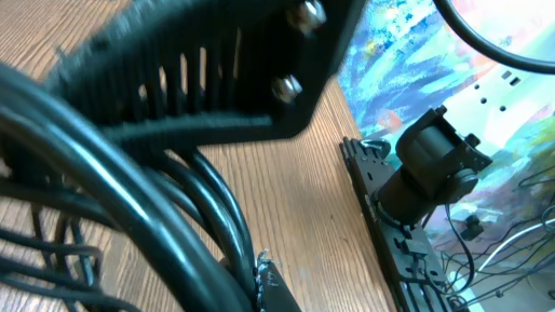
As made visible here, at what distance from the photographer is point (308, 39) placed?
84mm

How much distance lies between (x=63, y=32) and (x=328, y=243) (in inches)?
19.97

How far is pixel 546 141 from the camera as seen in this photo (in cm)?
137.5

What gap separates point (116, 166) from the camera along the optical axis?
5.5 cm

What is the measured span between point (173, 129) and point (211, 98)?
0.042 ft

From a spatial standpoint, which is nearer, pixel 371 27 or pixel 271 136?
pixel 271 136

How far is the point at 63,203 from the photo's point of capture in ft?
0.234

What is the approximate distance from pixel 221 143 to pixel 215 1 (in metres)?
0.039

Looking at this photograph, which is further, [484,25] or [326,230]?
[484,25]

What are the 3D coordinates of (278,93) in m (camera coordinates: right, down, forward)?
(0.000, -0.017, 0.094)

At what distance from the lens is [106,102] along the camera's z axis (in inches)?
2.58

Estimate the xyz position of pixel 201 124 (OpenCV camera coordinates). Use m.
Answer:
(-0.019, -0.008, 0.086)

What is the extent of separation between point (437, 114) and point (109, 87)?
38.6cm

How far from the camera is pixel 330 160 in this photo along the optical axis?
555 mm

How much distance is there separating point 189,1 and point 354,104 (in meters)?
1.030

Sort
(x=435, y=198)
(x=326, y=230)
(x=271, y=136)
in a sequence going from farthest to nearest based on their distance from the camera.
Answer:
(x=326, y=230) → (x=435, y=198) → (x=271, y=136)

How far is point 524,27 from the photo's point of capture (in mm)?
913

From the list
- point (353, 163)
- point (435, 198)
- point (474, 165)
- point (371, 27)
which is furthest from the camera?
point (371, 27)

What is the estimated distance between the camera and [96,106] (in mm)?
65

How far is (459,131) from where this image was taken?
14.88 inches

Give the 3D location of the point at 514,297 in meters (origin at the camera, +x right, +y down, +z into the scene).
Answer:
(1.129, 0.676, 1.747)

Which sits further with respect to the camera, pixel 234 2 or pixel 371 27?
pixel 371 27

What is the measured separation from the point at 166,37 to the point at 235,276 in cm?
5.5
